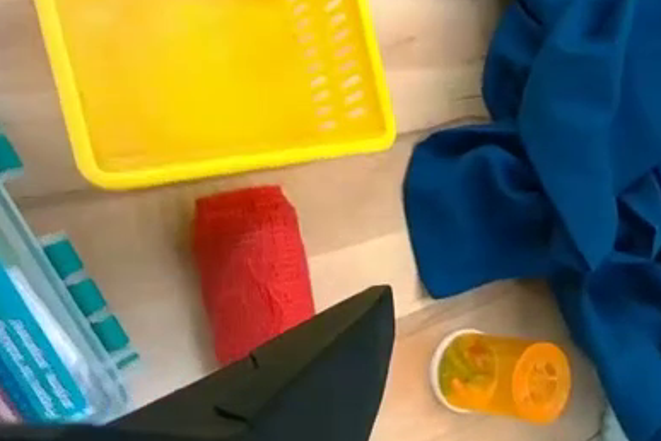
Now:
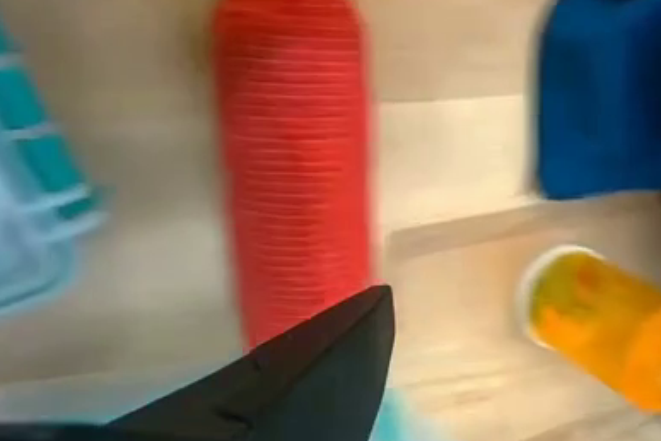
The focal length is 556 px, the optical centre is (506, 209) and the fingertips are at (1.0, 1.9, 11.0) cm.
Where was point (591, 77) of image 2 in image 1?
[445, 210]
